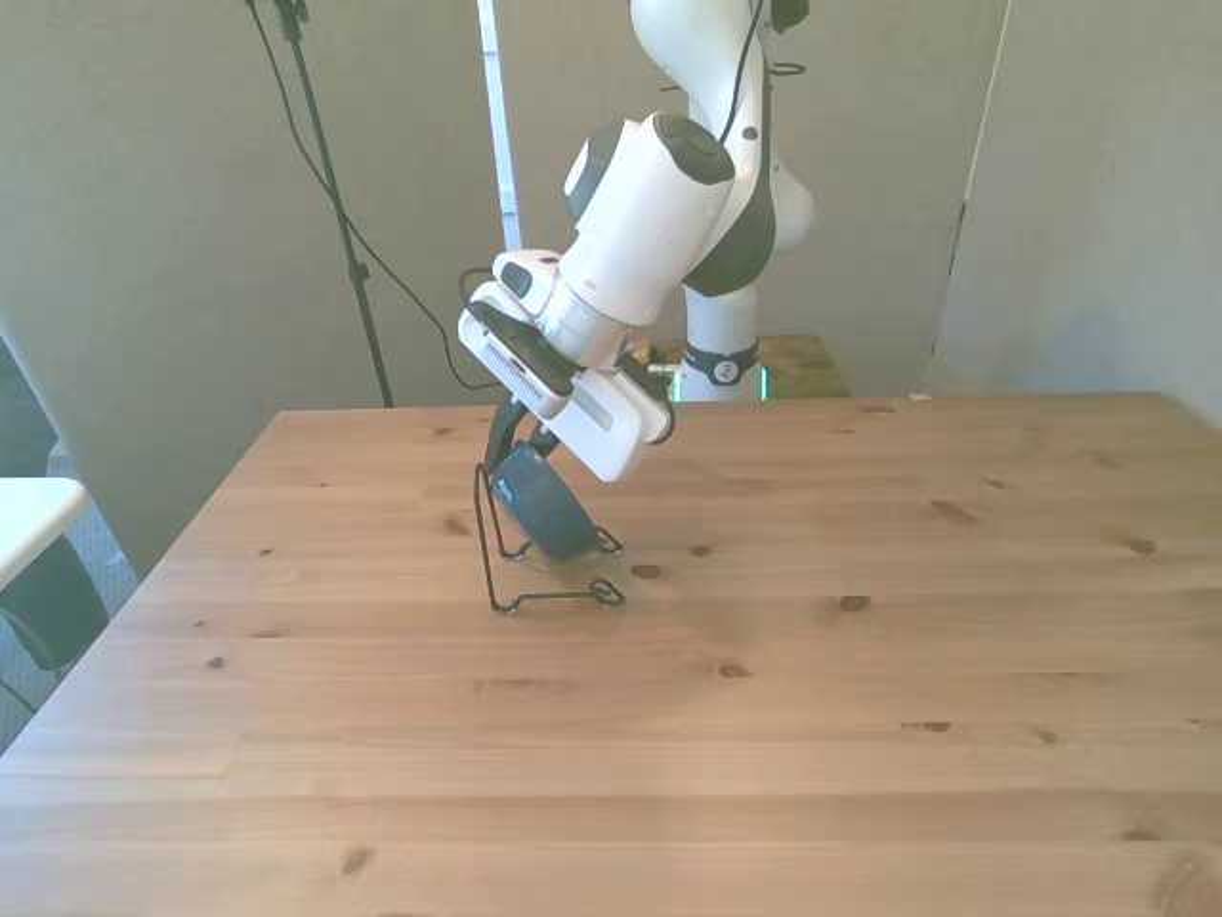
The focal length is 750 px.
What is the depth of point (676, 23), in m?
0.669
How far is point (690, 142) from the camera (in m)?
0.508
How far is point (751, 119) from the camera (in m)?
0.663
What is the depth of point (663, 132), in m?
0.500
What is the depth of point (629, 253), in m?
0.523
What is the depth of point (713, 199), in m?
0.512
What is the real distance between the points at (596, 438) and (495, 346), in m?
0.122
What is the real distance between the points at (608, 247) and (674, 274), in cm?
5.4
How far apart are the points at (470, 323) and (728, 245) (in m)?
0.228
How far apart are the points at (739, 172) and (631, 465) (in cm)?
26.9
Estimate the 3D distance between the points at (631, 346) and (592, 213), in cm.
10.6
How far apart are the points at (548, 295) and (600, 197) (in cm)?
8.3
